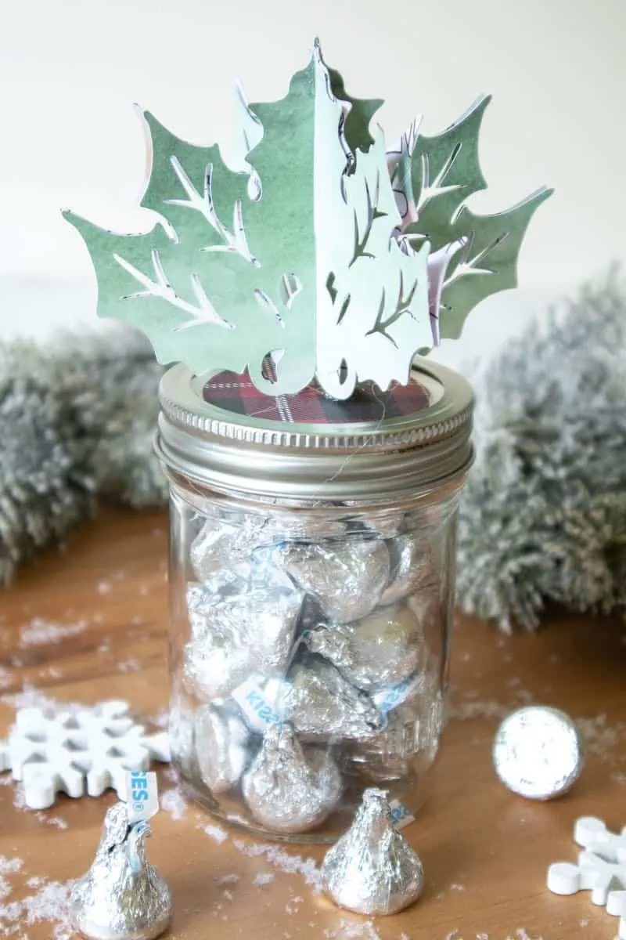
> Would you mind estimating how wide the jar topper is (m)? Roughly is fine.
0.10 meters.
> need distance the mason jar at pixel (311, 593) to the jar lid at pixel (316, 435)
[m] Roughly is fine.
0.04 meters.
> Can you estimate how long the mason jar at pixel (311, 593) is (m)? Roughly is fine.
0.10 meters.
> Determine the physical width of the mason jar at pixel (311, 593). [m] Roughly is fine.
0.06 meters.
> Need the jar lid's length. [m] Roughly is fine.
0.07 meters.
